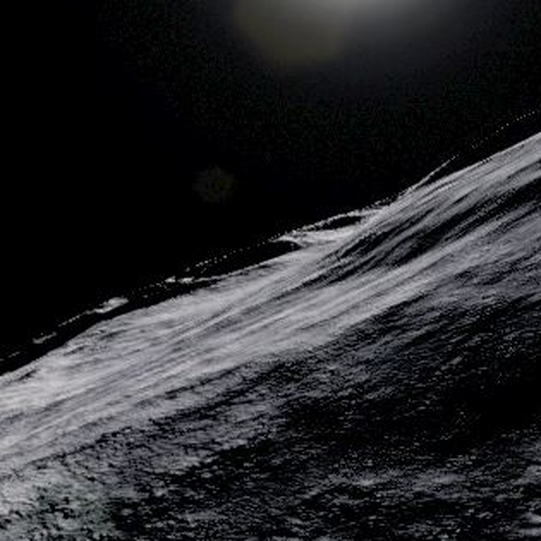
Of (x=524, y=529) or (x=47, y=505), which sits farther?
(x=47, y=505)

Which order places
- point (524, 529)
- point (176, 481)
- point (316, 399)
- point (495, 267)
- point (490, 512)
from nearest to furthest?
1. point (524, 529)
2. point (490, 512)
3. point (176, 481)
4. point (316, 399)
5. point (495, 267)

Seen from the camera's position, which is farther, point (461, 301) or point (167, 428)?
point (167, 428)

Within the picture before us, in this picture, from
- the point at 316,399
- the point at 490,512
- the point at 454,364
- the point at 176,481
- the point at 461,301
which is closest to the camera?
the point at 490,512

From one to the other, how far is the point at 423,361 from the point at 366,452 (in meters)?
14.0

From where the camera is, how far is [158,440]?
72451 millimetres

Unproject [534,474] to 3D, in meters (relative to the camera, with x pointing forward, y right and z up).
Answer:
(36.58, 15.38, -12.38)

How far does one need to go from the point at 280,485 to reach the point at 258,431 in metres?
13.0

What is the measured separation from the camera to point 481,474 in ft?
129

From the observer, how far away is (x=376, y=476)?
146 feet

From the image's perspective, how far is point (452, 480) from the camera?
1576 inches

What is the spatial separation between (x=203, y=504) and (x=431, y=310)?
37.1 m

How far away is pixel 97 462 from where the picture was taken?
72.6 metres

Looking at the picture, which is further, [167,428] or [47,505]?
[167,428]

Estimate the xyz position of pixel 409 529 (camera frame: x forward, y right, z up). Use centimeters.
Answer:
(3725, 836, -1656)

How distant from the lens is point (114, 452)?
244 ft

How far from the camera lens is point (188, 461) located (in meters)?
62.4

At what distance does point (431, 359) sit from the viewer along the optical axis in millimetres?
57949

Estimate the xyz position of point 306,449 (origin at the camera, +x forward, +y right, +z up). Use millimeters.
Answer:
(53316, 2828, -16918)

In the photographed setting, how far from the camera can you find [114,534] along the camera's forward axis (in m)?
52.0

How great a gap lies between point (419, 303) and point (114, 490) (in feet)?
151

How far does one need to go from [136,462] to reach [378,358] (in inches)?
1269

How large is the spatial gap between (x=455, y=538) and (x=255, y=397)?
40.9 metres
